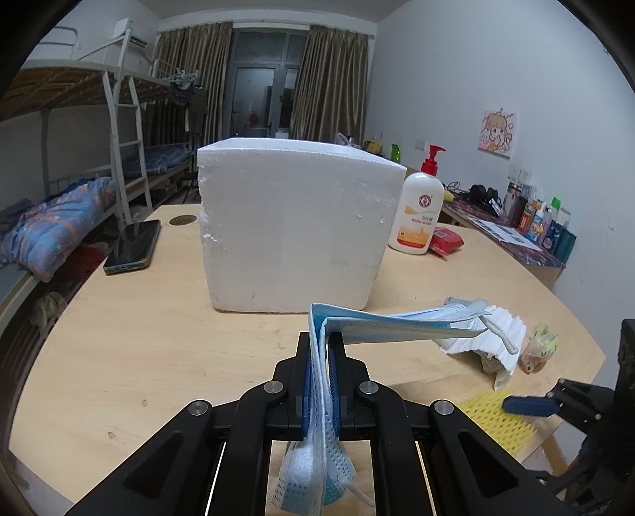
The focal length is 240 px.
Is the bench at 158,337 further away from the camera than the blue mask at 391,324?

yes

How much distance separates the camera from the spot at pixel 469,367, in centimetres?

roughly 21.2 cm

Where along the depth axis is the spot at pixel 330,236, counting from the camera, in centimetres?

roughly 20.8 cm

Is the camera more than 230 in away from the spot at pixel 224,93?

no

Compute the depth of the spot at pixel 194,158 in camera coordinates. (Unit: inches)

roughly 115.1 in

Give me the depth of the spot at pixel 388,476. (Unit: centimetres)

roughly 4.3 cm

